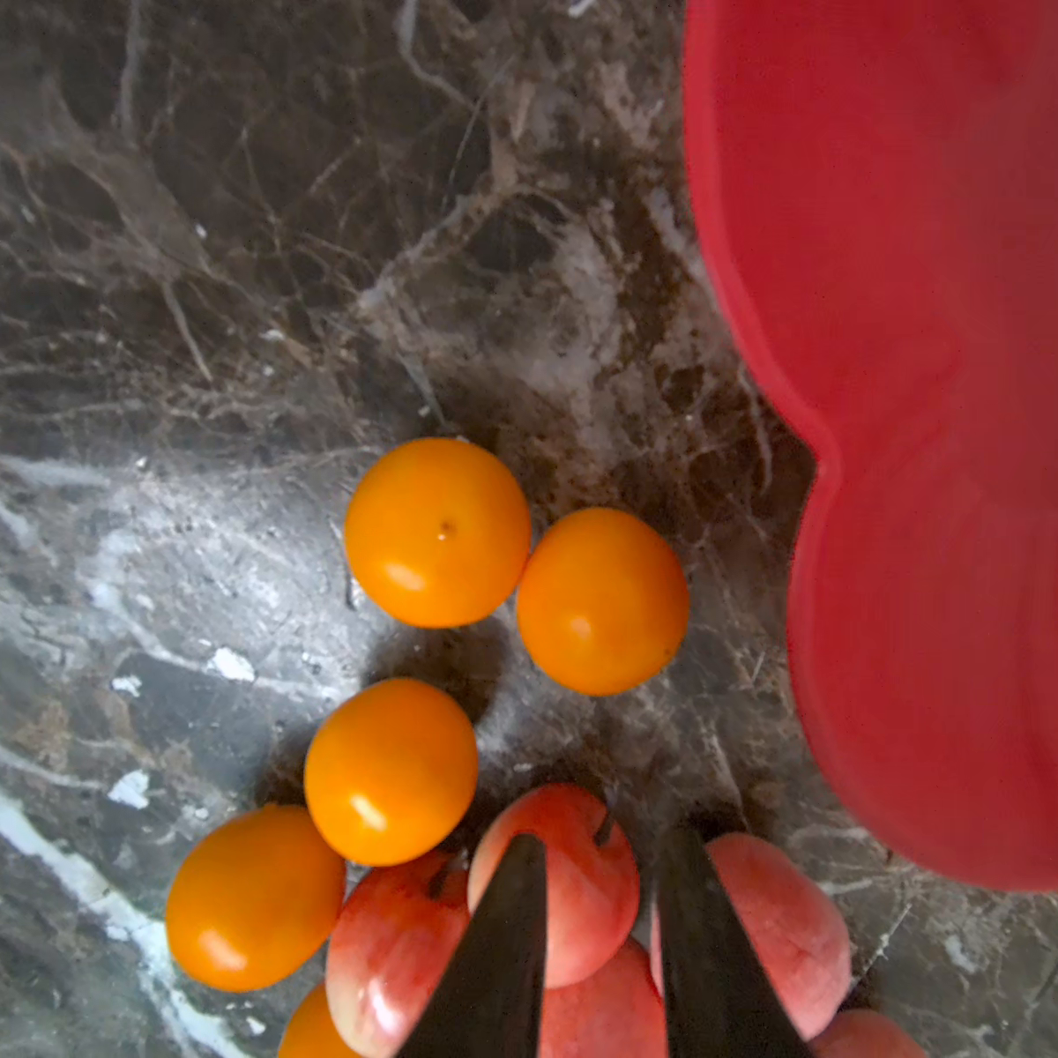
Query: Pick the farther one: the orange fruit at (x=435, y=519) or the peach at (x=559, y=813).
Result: The peach is farther.
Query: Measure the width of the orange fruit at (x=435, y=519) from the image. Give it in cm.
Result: 3.1 cm wide.
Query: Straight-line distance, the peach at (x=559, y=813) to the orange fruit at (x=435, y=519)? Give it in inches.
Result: I'd say 2.7 in.
